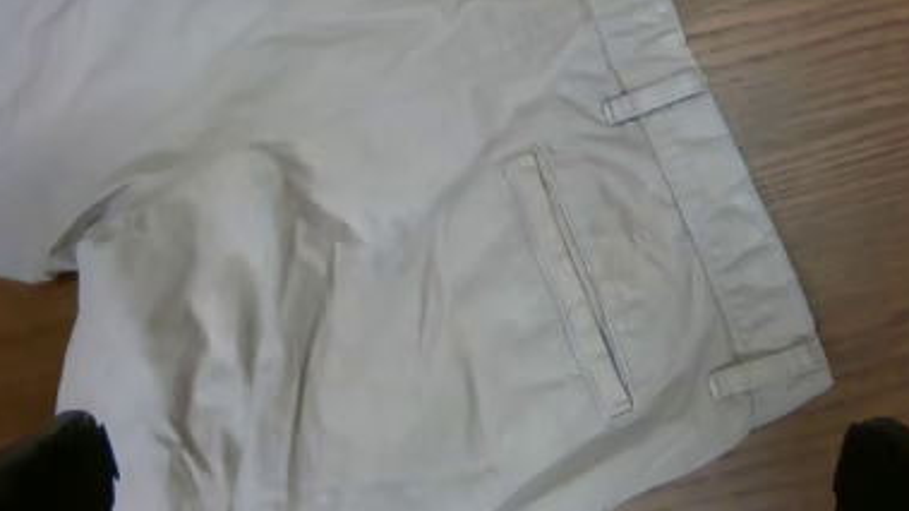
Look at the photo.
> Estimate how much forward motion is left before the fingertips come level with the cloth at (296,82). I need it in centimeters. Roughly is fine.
~37 centimeters
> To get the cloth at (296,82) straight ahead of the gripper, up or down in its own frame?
Down
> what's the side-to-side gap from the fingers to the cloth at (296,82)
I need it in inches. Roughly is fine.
Left by 4 inches
